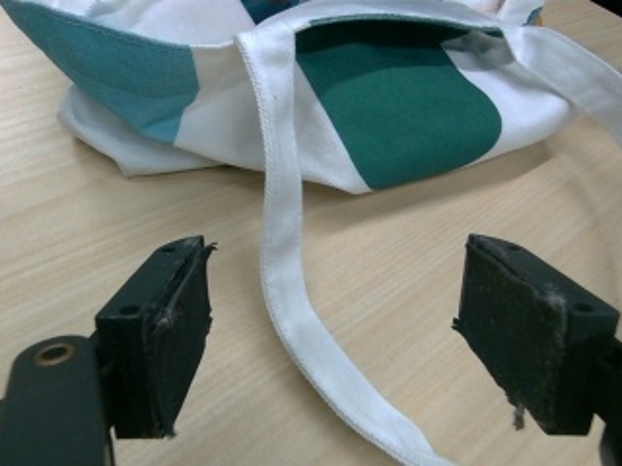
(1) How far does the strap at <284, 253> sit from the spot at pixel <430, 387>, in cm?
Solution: I get 7.4 centimetres.
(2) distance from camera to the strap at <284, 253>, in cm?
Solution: 15.0 centimetres or so.
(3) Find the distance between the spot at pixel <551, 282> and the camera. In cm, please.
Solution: Looks like 7.7 centimetres.
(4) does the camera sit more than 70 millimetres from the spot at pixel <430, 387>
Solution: yes
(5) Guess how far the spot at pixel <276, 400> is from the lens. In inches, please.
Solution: The camera is 5.6 inches from the spot at pixel <276, 400>.
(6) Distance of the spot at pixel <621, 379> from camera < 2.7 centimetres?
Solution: no
